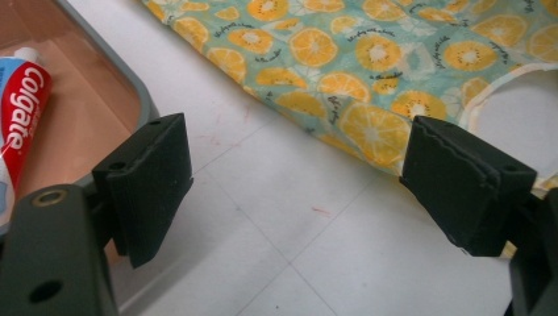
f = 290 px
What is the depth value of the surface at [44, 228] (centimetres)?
Around 5.8 cm.
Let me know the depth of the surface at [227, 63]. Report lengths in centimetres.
Around 24.8 cm.
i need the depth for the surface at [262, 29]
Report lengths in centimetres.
Around 28.8 cm.
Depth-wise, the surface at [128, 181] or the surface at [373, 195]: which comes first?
The surface at [128, 181].
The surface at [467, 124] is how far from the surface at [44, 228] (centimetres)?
Around 28.7 cm.
